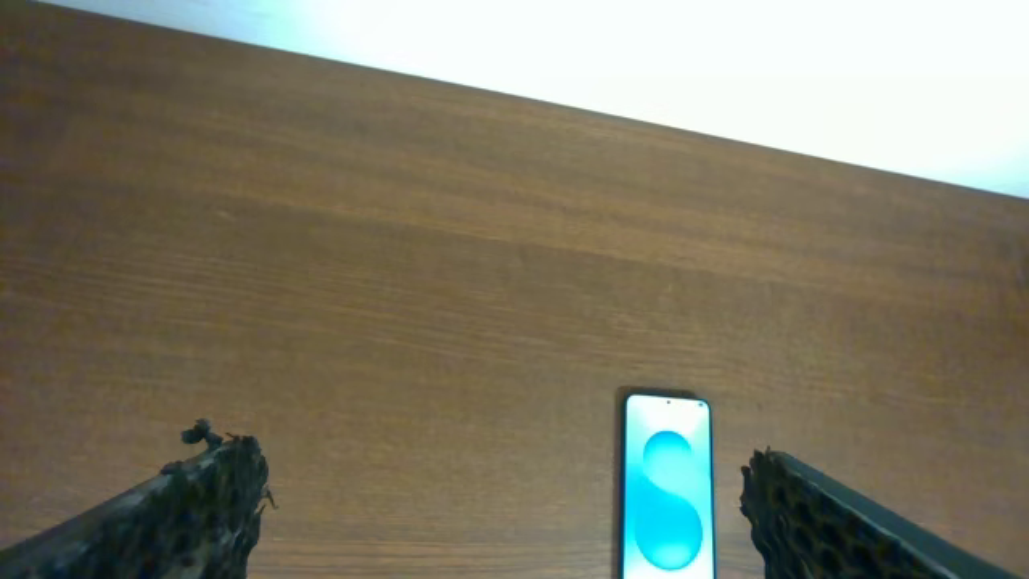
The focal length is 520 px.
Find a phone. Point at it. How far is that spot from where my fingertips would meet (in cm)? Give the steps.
Where the fingertips would meet: pixel (510, 475), depth ≈ 9.5 cm
Phone: pixel (666, 536), depth ≈ 40.4 cm
Ahead = object depth - fingertip depth = 40.4 - 9.5 = 30.9 cm
Right of the fingertips ≈ 11.8 cm
Down from the fingertips ≈ 15.7 cm
Straight-line distance = sqrt(ahead^2 + right^2 + down^2) = sqrt(30.9^2 + 11.8^2 + 15.7^2) = 36.6 cm
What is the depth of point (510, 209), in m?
0.467
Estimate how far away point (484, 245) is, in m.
0.453
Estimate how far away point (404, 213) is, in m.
0.447
